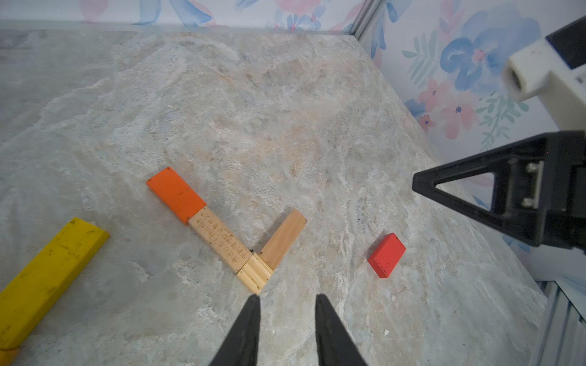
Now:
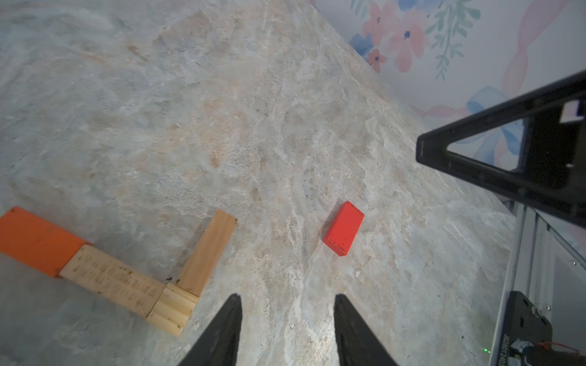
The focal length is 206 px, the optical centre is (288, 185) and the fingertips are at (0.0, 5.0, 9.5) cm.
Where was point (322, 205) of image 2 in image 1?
[370, 230]
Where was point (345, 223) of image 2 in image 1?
[389, 251]
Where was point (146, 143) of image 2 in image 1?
[249, 146]
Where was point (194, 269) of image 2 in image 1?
[273, 249]
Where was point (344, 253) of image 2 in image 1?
[386, 276]
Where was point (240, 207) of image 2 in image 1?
[307, 212]
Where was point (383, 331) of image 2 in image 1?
[410, 357]
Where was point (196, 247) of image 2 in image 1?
[275, 232]
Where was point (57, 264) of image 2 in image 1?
[188, 214]
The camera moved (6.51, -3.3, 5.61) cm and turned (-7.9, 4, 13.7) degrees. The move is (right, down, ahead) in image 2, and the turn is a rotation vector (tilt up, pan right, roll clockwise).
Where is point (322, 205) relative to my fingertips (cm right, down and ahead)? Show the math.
Match in image 1: (370, 230)
Lens distortion: small
Corrected for the turn = (370, 230) rotated by (7.9, -4, -13.7) degrees = (357, 182)
Shift in x = 357 - 322 = 35 px
Pixels from centre = 357 - 288 = 69 px
Depth = (focal length * move right - pixels from centre * move ahead) / shift = (206 * 6.51 - 69 * 5.61) / 35 = (1341.06 - 387.09) / 35 = 953.97 / 35 = 27.3 cm
Right of the camera ~ 4.4 cm
Down from the camera ~ 2.4 cm
Offset = (right, down, depth) - fingertips = (4.4, 2.4, 27.3) - (0.0, 5.0, 9.5) = (4.4, -2.6, 17.8) cm
Would the fingertips close on that exact spot? no
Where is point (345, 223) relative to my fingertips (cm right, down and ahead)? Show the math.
Match in image 1: (389, 251)
Lens distortion: small
Corrected for the turn = (389, 251) rotated by (7.9, -4, -13.7) degrees = (378, 197)
Shift in x = 378 - 345 = 33 px
Pixels from centre = 378 - 288 = 90 px
Depth = (focal length * move right - pixels from centre * move ahead) / shift = (206 * 6.51 - 90 * 5.61) / 33 = (1341.06 - 504.9) / 33 = 836.16 / 33 = 25.3 cm
Right of the camera ~ 7.0 cm
Down from the camera ~ 4.3 cm
Offset = (right, down, depth) - fingertips = (7.0, 4.3, 25.3) - (0.0, 5.0, 9.5) = (7.0, -0.7, 15.8) cm
Would the fingertips close on that exact spot? no
